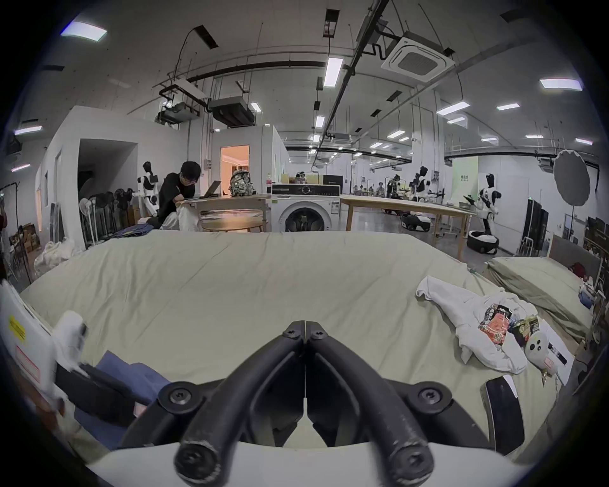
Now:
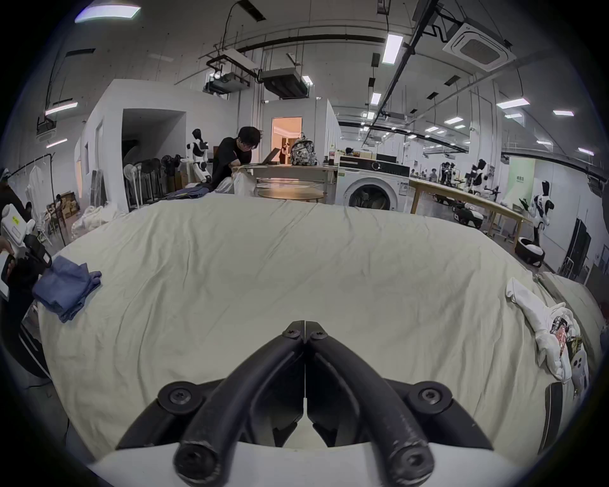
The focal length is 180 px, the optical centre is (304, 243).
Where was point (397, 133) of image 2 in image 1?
[344, 152]
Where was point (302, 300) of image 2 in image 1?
[200, 317]
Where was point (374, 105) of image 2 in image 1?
[319, 127]
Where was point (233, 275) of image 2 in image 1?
[157, 300]
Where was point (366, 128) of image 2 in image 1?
[314, 151]
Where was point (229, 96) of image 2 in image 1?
[180, 126]
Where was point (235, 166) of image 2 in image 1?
[178, 201]
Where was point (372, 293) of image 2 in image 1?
[259, 308]
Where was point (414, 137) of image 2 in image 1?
[360, 154]
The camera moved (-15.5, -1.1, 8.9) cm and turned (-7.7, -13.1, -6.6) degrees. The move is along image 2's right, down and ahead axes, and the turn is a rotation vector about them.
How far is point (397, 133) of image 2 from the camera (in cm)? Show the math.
Same point in image 1: (344, 152)
Lens distortion: too large to triangulate
Estimated depth ≈ 619.8 cm
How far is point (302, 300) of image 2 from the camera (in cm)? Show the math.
Same point in image 1: (200, 317)
Lens distortion: too large to triangulate
Estimated depth ≈ 30.8 cm
